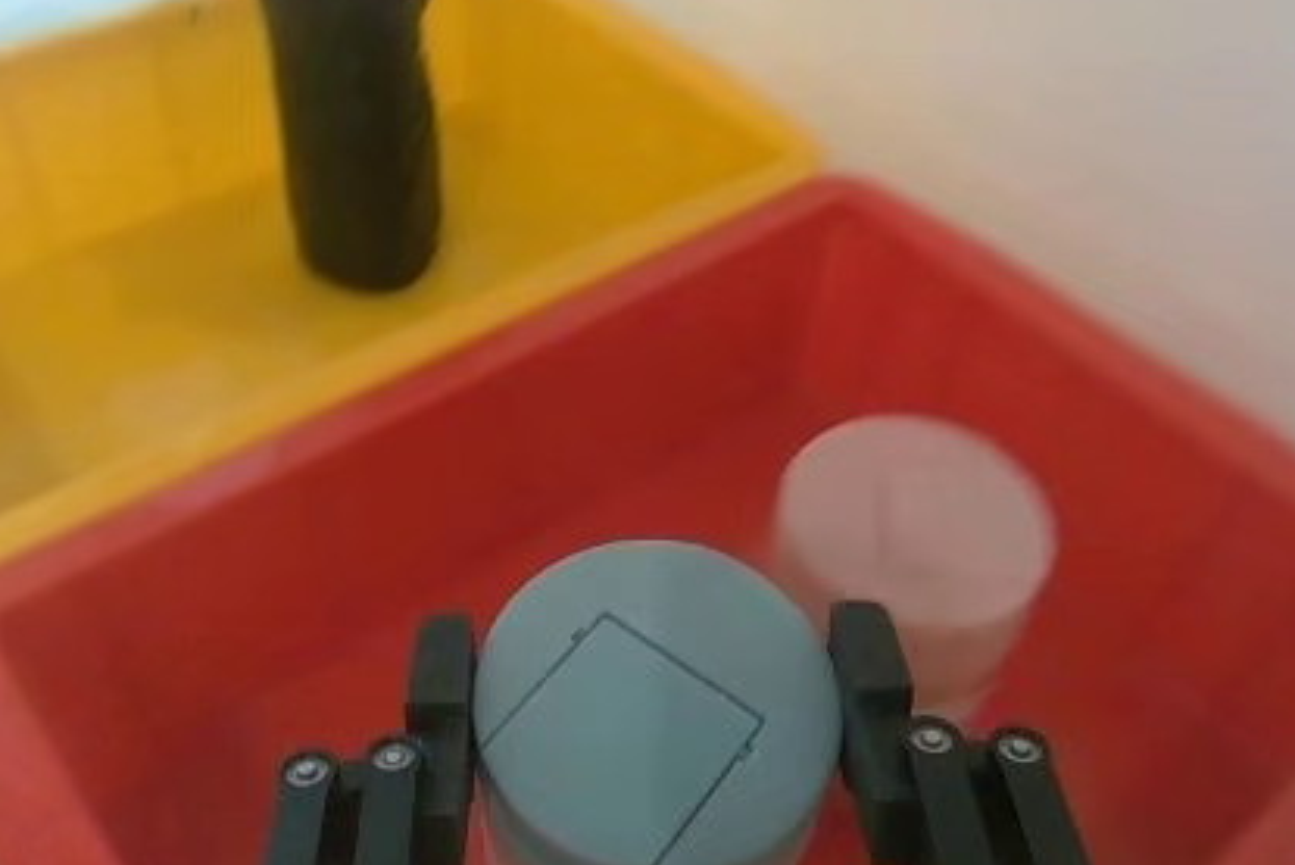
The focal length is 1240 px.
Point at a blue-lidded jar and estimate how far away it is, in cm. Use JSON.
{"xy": [647, 729], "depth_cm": 15.5}
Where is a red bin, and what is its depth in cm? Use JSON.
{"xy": [163, 660], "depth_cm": 25.3}
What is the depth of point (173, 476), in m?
0.24
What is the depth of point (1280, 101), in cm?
31.2
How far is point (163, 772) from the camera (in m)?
0.27
